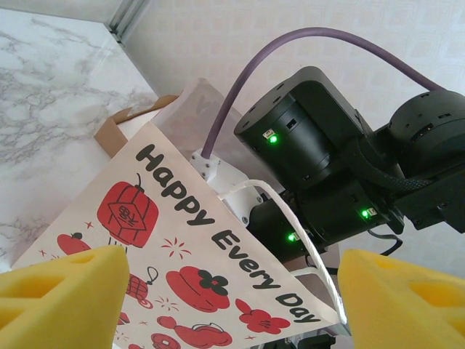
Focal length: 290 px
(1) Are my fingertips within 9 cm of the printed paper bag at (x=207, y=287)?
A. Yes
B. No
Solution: B.
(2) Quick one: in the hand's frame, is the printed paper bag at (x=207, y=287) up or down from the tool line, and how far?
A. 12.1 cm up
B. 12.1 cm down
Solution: B.
